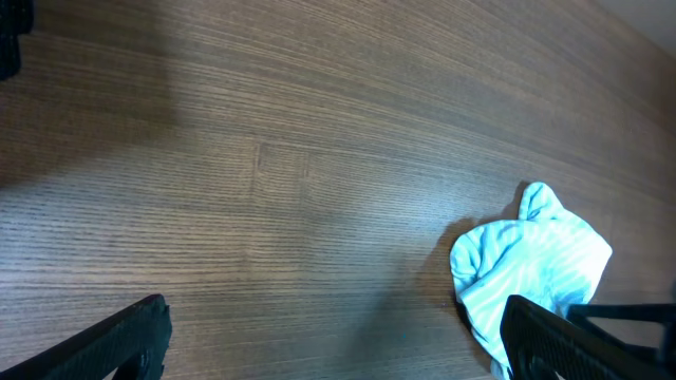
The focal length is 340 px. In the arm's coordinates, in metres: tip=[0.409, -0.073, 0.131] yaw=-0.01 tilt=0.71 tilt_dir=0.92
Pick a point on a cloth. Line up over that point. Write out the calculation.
Cloth: at (536, 257)
Where the gripper would land: (234, 259)
Offset right in the picture ≈ 0.279 m
Offset up in the picture ≈ -0.005 m
Picture right, in the arm's axes = (cos(yaw), sin(yaw)) = (cos(-0.01), sin(-0.01)) = (1.000, -0.010)
Picture up, in the arm's axes = (-sin(yaw), cos(yaw)) = (0.010, 1.000)
Move = offset right * picture right + offset up * picture up = 0.279 * (1.000, -0.010) + (-0.005) * (0.010, 1.000) = (0.279, -0.008) m
Target = tip + move = (0.409, -0.073) + (0.279, -0.008) = (0.688, -0.081) m
Length of the move = sqrt(0.279^2 + (-0.008)^2) = 0.279 m
Lined up before the move (within 0.02 m)? 0.279 >= 0.02, so no
